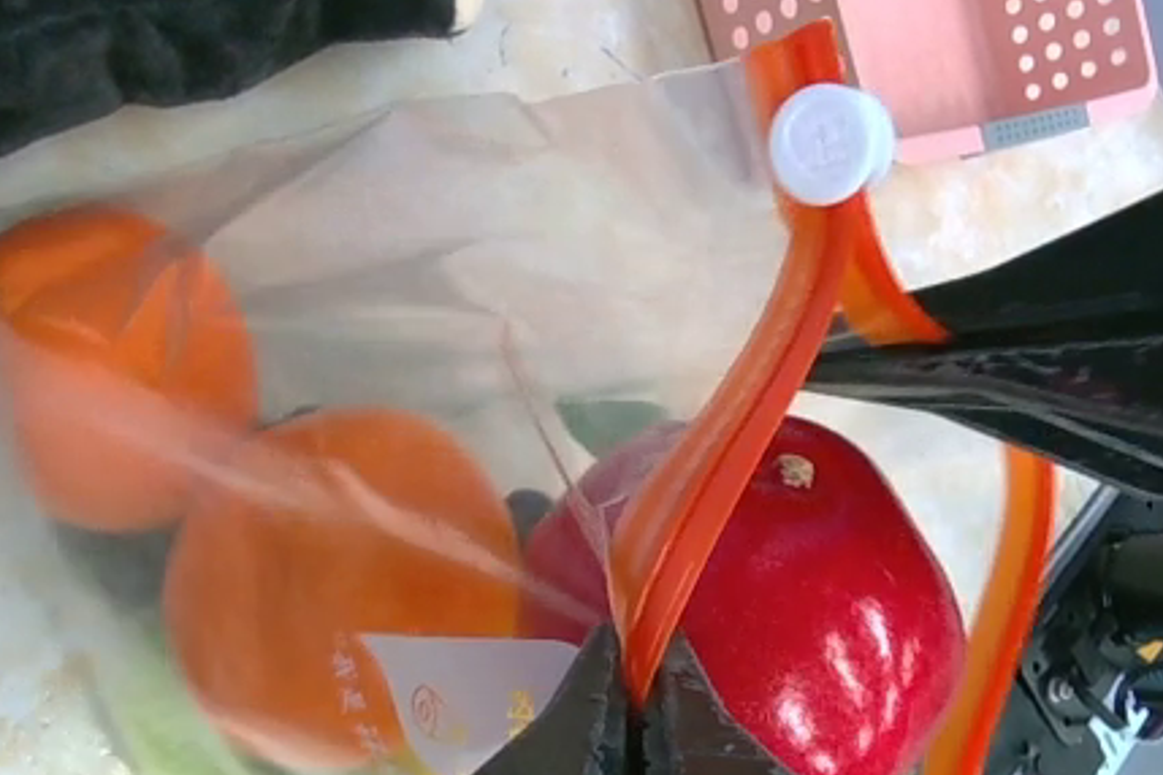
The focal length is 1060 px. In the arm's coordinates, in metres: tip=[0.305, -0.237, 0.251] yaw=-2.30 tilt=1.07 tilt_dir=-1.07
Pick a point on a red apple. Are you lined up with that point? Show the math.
Red apple: at (822, 624)
Going straight down, the gripper lands at: (281, 641)
Gap right in the image ≈ 0.029 m
Gap up in the image ≈ 0.005 m
Image right, in the arm's axes = (cos(yaw), sin(yaw)) = (cos(-2.30), sin(-2.30)) = (-0.666, -0.746)
Image up, in the arm's axes = (-sin(yaw), cos(yaw)) = (0.746, -0.666)
Move = gap right × image right + gap up × image up = 0.029 × (-0.666, -0.746) + 0.005 × (0.746, -0.666) = (-0.016, -0.025) m
Target = tip + move = (0.305, -0.237) + (-0.016, -0.025) = (0.289, -0.262) m
Distance to move = √((-0.016)² + (-0.025)²) = 0.030 m
Lined up (within 0.02 m)? 0.030 ≥ 0.02, so no
